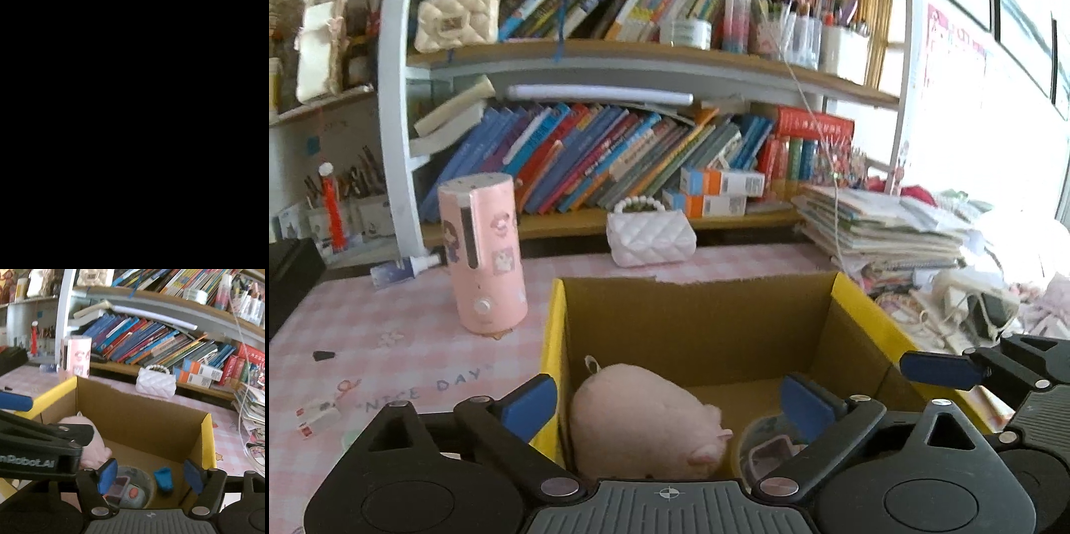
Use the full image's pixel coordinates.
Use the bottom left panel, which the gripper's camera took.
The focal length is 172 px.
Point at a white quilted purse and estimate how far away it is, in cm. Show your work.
Pixel: (156, 382)
Opposite edges: (137, 376), (176, 384)
Apparent size = sqrt((176 - 137)**2 + (384 - 376)**2) = 40 px
Real size ~ 12.2 cm
Distance = focal length * real size / apparent size = 172 * 12.2 / 40 = 52.5 cm
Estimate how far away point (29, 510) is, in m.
0.047
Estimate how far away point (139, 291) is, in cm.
43.4
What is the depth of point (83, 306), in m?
0.616
